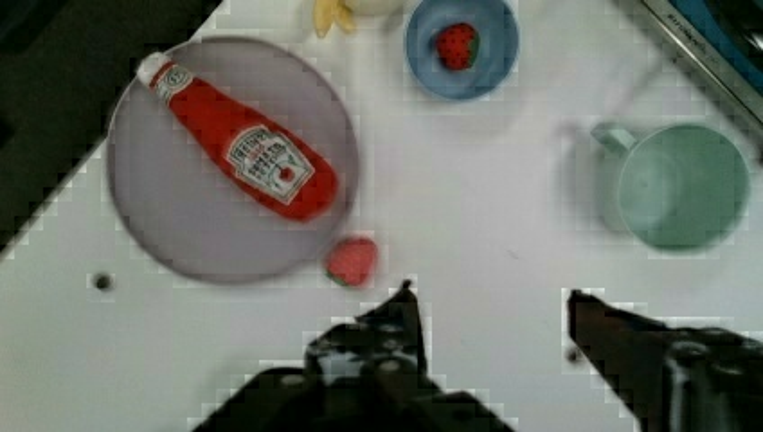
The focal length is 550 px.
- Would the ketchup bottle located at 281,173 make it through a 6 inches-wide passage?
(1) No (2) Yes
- 2
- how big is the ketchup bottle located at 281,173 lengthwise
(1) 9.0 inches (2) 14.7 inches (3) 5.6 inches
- 1
